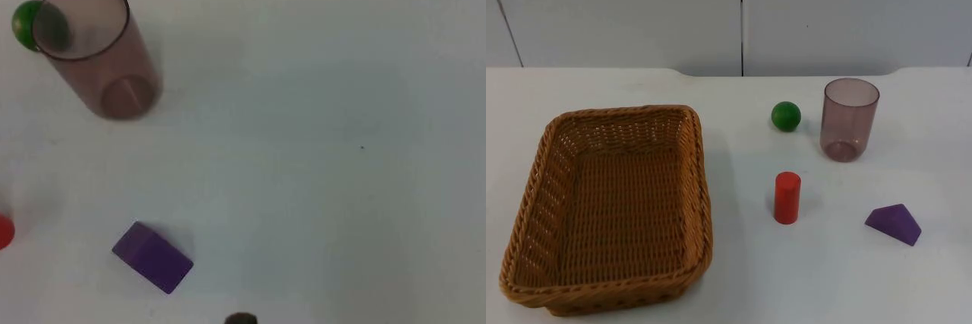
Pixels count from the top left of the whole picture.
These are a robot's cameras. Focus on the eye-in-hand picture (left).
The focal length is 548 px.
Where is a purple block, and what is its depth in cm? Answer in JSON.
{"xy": [153, 257], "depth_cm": 38.4}
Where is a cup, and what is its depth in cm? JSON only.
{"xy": [98, 53], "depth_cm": 36.5}
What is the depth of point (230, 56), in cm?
47.8
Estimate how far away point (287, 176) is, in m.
0.431
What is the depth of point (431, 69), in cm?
45.9
